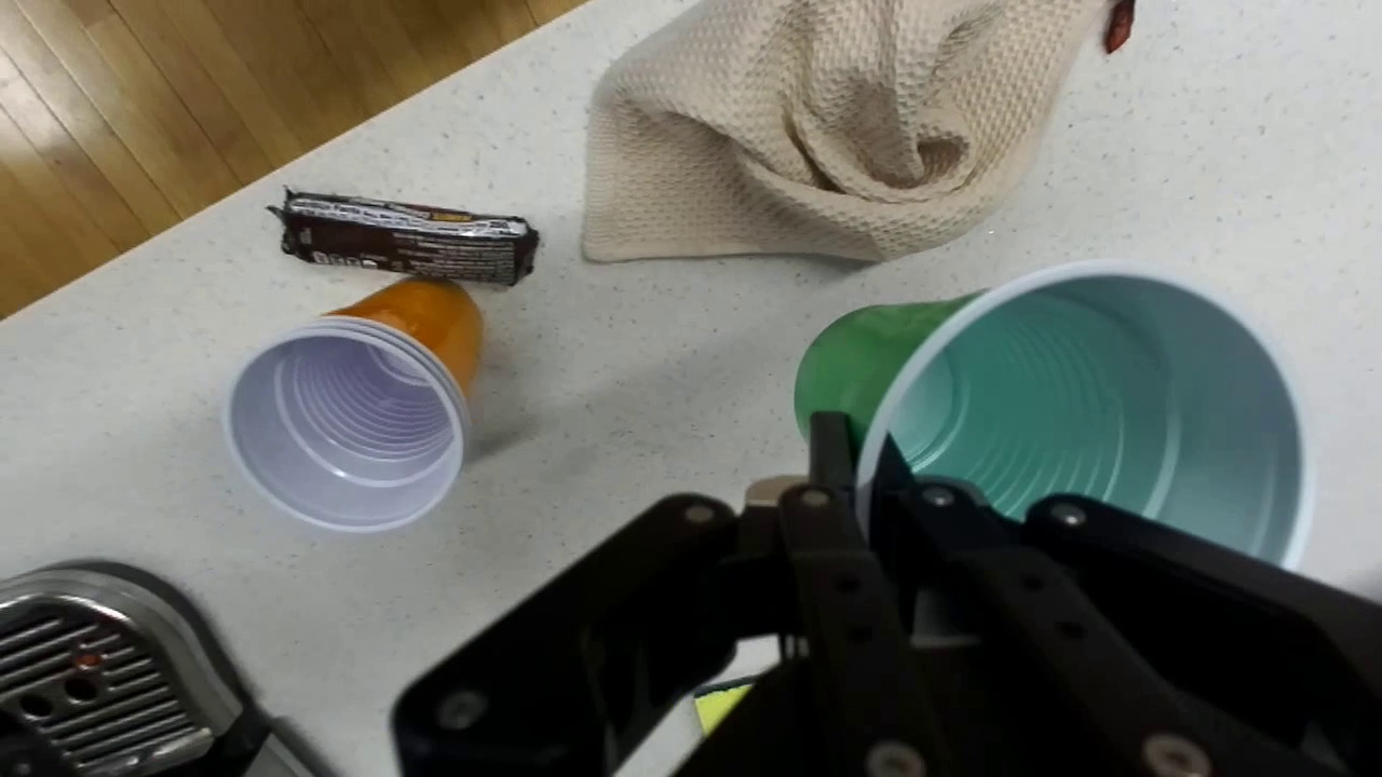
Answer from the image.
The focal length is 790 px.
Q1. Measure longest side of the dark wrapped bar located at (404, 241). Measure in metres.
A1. roughly 0.123 m

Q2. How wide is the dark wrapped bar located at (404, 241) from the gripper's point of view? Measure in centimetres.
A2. roughly 3.7 cm

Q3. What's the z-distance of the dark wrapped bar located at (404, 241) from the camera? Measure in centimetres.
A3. roughly 39.9 cm

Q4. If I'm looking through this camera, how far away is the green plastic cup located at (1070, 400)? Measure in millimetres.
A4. roughly 223 mm

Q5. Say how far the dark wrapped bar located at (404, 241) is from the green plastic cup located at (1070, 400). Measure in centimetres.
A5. roughly 31.8 cm

